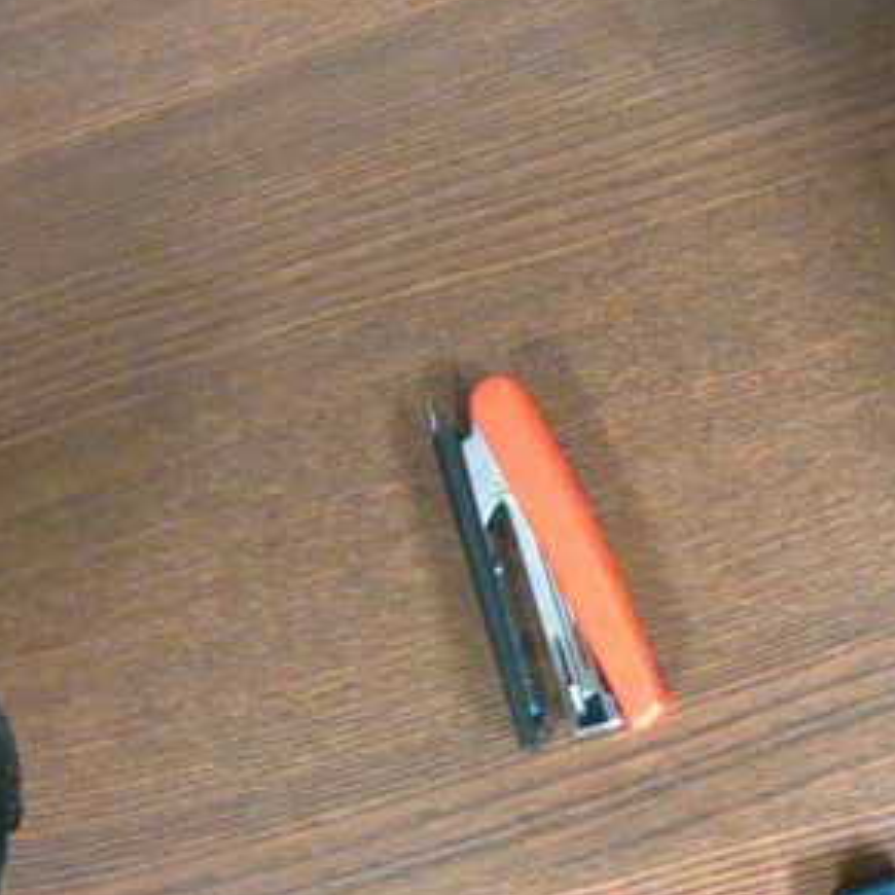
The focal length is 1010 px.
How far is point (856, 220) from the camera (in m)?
0.301
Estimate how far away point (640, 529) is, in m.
0.291
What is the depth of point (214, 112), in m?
0.356
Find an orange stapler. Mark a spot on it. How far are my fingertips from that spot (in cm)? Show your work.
Where the fingertips would meet: pixel (501, 741), depth ~ 9.5 cm
Orange stapler: pixel (504, 473), depth ~ 27.8 cm
Ahead = object depth - fingertip depth = 27.8 - 9.5 = 18.3 cm
Right of the fingertips ~ -0.1 cm
Down from the fingertips ~ -1.0 cm
Total distance = sqrt(ahead**2 + right**2 + down**2) = sqrt(18.3**2 + (-0.1)**2 + (-1.0)**2) = 18.3 cm
